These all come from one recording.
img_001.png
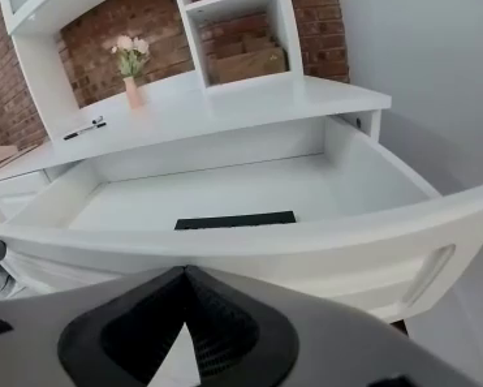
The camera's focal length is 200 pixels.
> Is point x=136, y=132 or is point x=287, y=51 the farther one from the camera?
point x=287, y=51
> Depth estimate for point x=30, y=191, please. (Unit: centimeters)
29.1
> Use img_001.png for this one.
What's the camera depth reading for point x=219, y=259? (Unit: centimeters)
11.2
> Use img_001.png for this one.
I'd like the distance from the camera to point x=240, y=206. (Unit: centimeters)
29.6
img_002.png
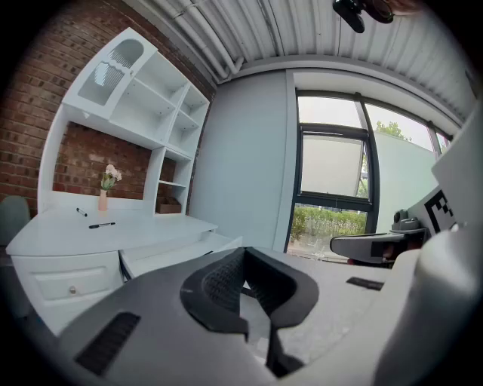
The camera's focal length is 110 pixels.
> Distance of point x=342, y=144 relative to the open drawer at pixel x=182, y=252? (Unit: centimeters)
185.3
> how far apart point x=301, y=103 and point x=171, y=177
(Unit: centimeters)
193.4
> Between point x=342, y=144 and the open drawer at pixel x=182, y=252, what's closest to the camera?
open drawer at pixel x=182, y=252
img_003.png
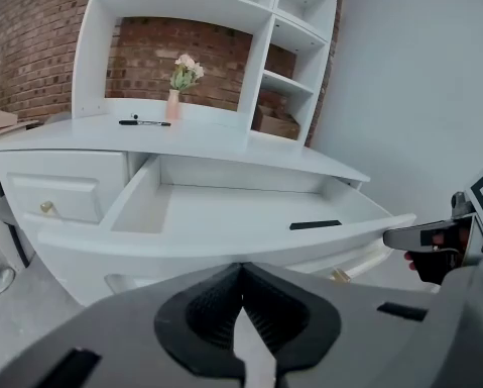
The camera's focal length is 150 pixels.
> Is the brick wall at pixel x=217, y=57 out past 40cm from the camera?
yep
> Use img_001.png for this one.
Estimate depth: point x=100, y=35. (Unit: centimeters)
58.2
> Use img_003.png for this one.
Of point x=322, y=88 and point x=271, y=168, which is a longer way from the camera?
point x=322, y=88
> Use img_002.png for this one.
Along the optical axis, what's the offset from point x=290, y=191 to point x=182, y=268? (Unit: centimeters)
-85.4
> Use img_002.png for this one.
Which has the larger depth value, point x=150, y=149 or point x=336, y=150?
point x=336, y=150
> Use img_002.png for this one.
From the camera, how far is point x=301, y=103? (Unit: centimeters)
126.3
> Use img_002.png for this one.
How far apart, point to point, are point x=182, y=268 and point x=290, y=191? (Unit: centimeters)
96.2
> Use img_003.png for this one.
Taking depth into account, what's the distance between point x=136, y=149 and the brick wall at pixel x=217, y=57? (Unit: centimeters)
78.1
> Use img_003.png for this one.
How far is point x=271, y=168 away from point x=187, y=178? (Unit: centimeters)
22.6
